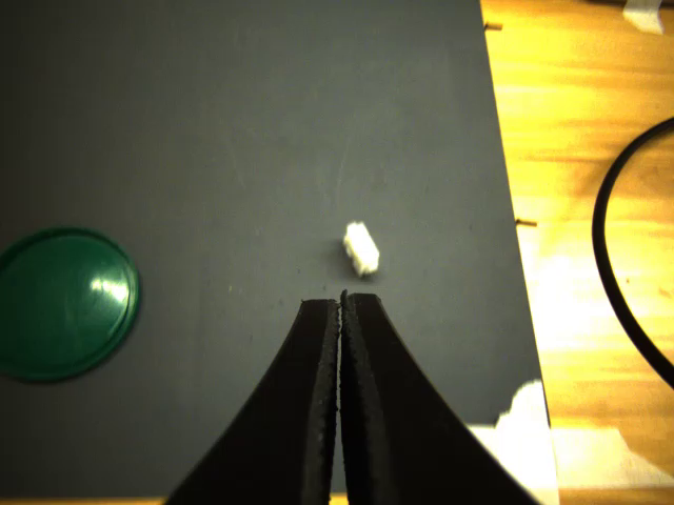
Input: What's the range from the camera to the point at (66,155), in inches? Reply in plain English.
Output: The distance from the camera to the point at (66,155) is 13.7in.
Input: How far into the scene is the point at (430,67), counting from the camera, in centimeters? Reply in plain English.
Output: Relative to the camera, the point at (430,67) sits at a depth of 39.2cm.
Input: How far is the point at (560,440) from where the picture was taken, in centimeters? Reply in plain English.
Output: Looking through the camera, the point at (560,440) is about 29.8cm away.
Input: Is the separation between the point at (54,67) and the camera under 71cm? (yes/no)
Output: yes
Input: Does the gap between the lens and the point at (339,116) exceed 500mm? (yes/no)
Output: no
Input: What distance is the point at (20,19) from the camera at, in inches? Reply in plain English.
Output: Relative to the camera, the point at (20,19) sits at a depth of 15.5in.
